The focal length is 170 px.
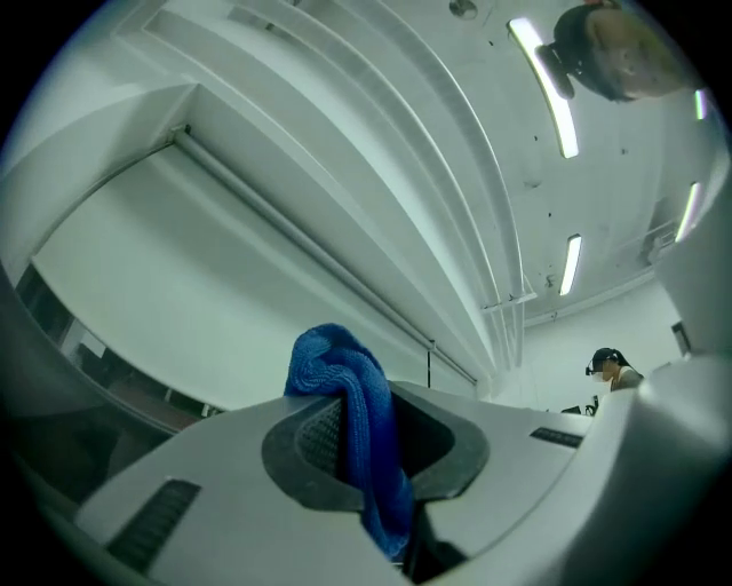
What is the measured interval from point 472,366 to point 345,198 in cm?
202.8

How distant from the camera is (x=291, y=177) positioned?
474 millimetres

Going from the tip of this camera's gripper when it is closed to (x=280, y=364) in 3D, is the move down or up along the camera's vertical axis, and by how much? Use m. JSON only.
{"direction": "down", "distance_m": 0.147}

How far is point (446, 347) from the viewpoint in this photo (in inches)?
51.55

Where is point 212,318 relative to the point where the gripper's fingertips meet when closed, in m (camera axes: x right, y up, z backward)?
(-0.392, -0.008, -0.231)

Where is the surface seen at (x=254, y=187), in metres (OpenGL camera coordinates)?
(-0.407, 0.385, -0.498)

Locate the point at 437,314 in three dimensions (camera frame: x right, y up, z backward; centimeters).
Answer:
(40.5, -11.7, -95.8)

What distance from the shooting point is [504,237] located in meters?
0.73

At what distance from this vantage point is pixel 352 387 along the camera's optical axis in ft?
0.27

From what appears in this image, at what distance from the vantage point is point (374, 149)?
0.61 m

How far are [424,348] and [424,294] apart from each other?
1.681 ft

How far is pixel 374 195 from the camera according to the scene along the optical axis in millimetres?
680

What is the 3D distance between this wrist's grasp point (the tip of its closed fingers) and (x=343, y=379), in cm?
3.5

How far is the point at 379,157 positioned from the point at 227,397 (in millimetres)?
974

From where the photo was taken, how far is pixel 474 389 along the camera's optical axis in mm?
2041

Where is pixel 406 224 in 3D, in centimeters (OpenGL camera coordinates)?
(18.5, 32.9, -77.7)

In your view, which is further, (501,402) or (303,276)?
(501,402)

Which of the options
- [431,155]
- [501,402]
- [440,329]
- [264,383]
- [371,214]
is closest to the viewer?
[264,383]

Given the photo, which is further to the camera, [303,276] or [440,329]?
[440,329]

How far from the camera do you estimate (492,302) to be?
3.711 feet

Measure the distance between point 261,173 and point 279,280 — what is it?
1.244 ft

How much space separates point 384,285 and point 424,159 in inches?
22.44

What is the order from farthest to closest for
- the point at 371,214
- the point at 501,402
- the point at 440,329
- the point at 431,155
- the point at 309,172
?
the point at 501,402, the point at 440,329, the point at 371,214, the point at 431,155, the point at 309,172

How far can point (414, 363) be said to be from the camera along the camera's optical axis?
1006 mm

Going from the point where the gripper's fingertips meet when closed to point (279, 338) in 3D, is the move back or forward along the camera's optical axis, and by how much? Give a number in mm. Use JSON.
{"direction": "forward", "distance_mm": 357}

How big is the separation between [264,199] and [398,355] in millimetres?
948

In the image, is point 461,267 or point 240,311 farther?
point 461,267
